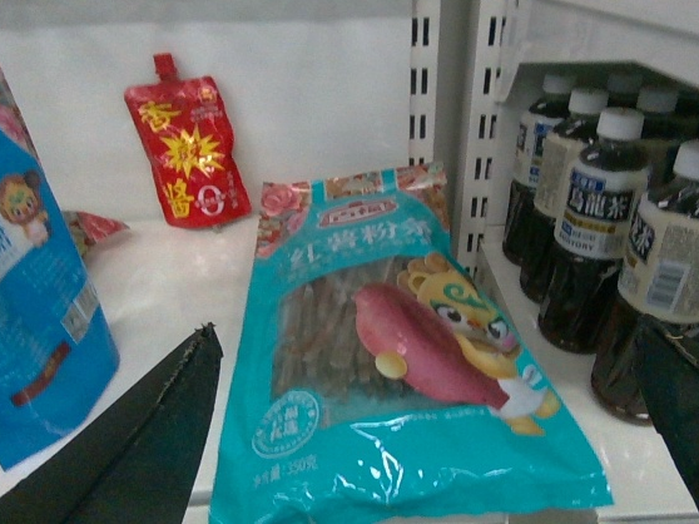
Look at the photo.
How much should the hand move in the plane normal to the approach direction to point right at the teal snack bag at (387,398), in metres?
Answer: 0.004 metres to the left, 0.151 metres down
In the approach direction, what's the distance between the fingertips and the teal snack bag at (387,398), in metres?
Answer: 0.121 metres
